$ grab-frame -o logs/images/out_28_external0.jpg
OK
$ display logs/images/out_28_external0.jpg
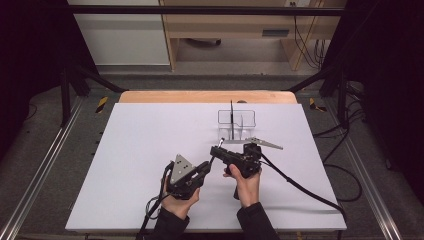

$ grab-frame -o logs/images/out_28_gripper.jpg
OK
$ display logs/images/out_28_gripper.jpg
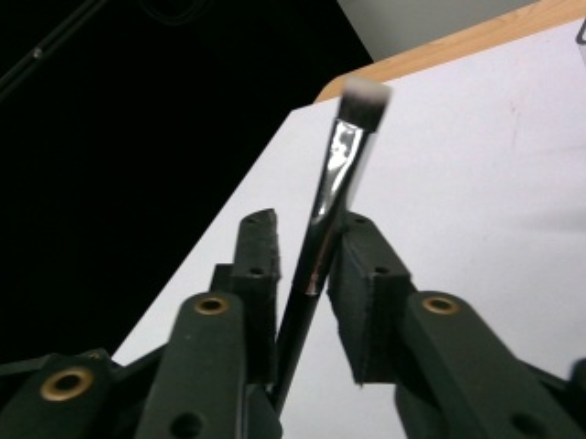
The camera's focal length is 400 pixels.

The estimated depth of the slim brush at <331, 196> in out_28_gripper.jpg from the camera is 8.5 cm.
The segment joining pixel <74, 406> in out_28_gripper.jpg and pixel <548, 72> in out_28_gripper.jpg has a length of 37.2 cm.
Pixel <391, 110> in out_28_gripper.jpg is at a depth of 43.3 cm.
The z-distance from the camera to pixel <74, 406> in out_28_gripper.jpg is 5.0 cm.
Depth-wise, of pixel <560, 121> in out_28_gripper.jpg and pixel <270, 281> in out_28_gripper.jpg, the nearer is pixel <270, 281> in out_28_gripper.jpg.
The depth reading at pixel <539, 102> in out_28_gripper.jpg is 29.9 cm.
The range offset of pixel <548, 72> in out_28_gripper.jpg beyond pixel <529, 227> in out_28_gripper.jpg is 7.4 cm.
